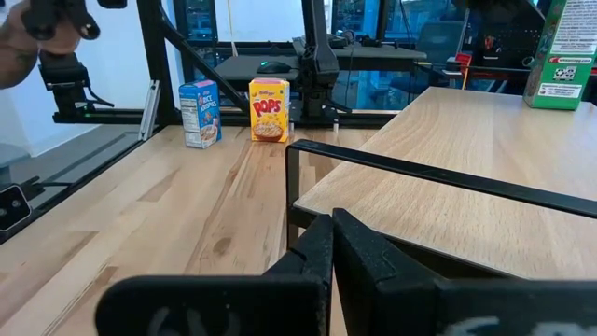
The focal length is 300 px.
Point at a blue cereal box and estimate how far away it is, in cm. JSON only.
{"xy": [200, 93], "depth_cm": 57.0}
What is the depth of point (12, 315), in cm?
25.8
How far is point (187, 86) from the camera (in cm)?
56.1
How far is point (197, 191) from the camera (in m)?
0.456
